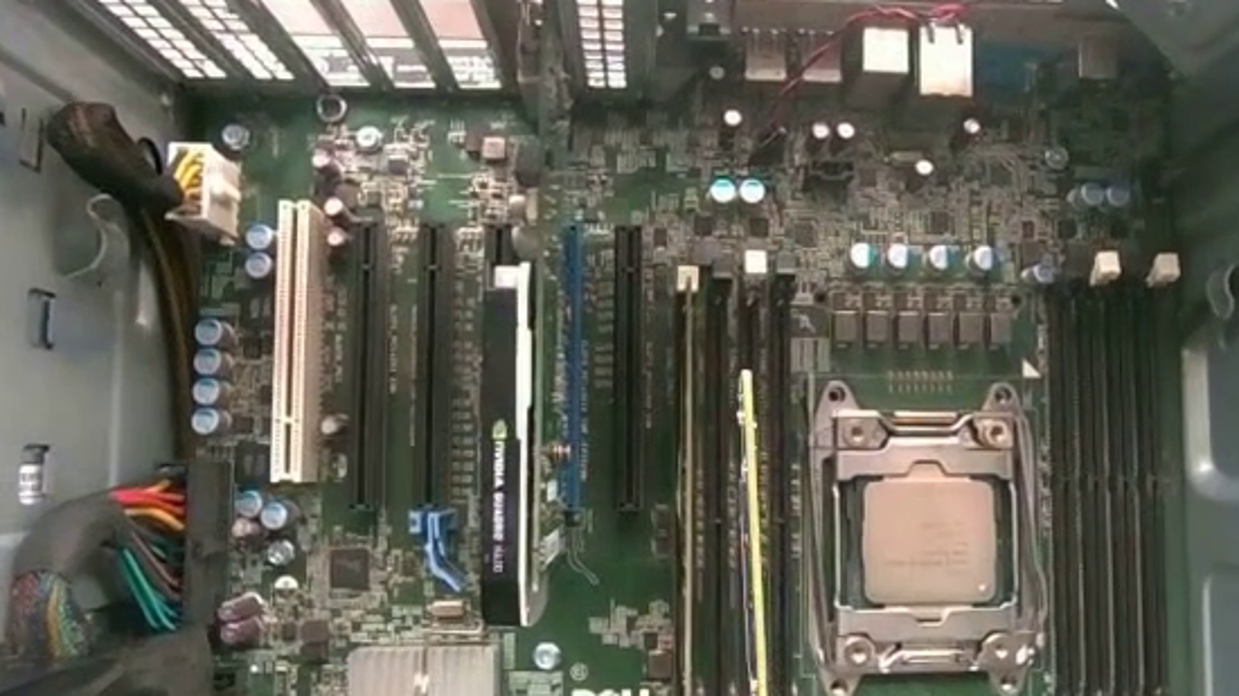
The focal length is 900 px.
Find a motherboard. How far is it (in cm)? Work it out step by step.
Pixel: (949, 465)
Edge pixels: (236, 515), (1177, 473)
Size in pixels = sqrt((1177 - 236)^2 + (515 - 473)^2) = 942 px
Physical size: about 30.3 cm
Distance = focal length * physical size / size in pixels = 900 * 30.3 / 942 = 28.9 cm
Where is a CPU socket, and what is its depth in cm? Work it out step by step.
Pixel: (924, 566)
Edge pixels: (926, 413), (926, 672)
Size in pixels = 672 - 413 = 259 px
Physical size: about 8.3 cm
Distance = focal length * physical size / size in pixels = 900 * 8.3 / 259 = 28.8 cm
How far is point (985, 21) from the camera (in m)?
0.276
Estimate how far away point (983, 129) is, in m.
0.302
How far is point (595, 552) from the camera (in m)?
0.285
